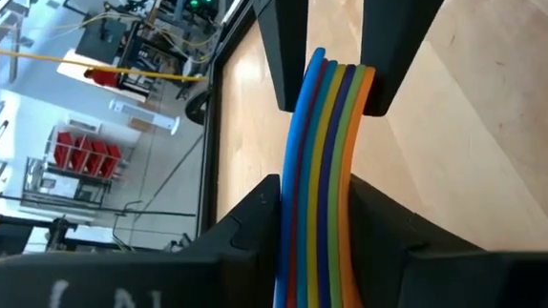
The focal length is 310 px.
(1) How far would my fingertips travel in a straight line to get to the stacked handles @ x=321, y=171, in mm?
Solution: 21
